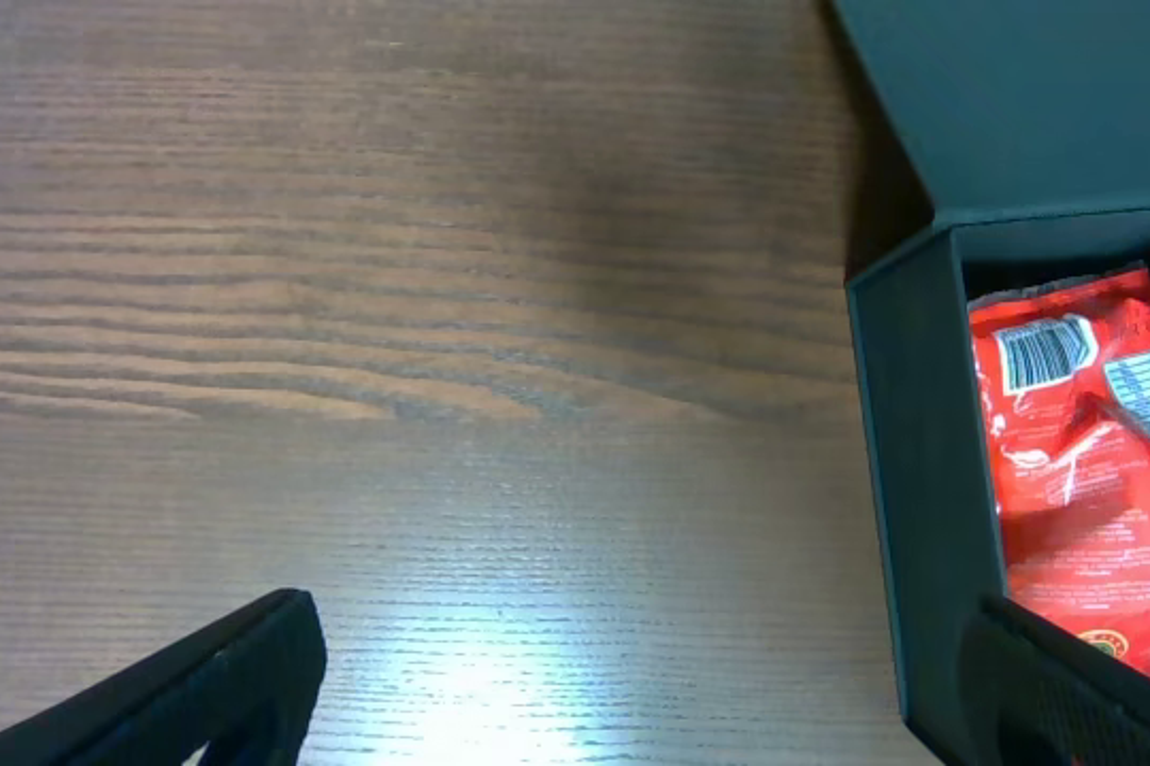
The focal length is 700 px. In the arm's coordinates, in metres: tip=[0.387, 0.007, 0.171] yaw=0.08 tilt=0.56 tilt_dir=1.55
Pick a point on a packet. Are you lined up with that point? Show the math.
Packet: pixel (1104, 454)
Spot straight below the gripper: (601, 519)
Gap right in the image ~ 0.160 m
Gap up in the image ~ 0.026 m
Image right, in the arm's axes = (cos(yaw), sin(yaw)) = (cos(0.08), sin(0.08)) = (0.997, 0.080)
Image up, in the arm's axes = (-sin(yaw), cos(yaw)) = (-0.080, 0.997)
Move = gap right * image right + gap up * image up = 0.160 * (0.997, 0.080) + 0.026 * (-0.080, 0.997) = (0.157, 0.039) m
Goal = tip + move = (0.387, 0.007) + (0.157, 0.039) = (0.544, 0.046) m
Distance to move = sqrt(0.157**2 + 0.039**2) = 0.162 m
Lined up (within 0.02 m)? 0.162 >= 0.02, so no
